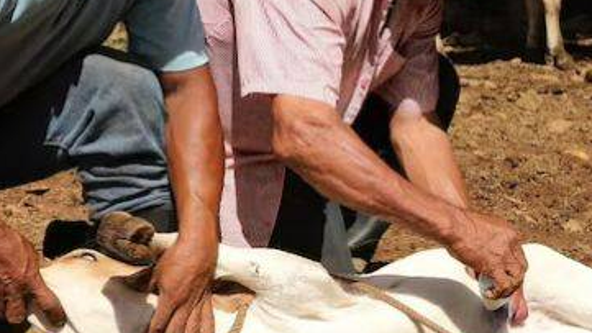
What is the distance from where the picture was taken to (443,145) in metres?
4.02

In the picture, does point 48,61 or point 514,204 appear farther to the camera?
point 514,204

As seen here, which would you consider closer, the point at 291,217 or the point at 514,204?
the point at 291,217

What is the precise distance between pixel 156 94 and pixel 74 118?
9.3 inches

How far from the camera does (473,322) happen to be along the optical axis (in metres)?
3.54

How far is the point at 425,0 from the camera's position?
370 cm

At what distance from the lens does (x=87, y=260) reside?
3396 millimetres

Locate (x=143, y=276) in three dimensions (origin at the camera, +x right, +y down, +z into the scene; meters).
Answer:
(-0.37, 0.26, 3.29)

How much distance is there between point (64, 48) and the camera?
3646 millimetres

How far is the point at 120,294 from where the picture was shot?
332cm

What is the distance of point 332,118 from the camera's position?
3.24m

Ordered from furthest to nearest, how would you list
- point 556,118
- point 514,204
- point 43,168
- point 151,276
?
point 556,118
point 514,204
point 43,168
point 151,276

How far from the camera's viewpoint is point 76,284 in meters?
3.30

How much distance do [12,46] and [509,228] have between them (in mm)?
1313

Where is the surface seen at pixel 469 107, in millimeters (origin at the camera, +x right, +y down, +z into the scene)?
(1026, -348, 8015)

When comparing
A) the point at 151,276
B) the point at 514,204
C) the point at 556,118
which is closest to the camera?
the point at 151,276

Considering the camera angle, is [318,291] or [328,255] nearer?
[318,291]

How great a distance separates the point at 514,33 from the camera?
36.4ft

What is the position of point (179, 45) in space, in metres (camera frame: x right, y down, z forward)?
(-0.31, -0.32, 3.62)

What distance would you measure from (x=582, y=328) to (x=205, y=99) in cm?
121

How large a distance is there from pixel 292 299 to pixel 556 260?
33.6 inches

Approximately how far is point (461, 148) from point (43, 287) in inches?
157

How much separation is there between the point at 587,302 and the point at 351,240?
101 cm
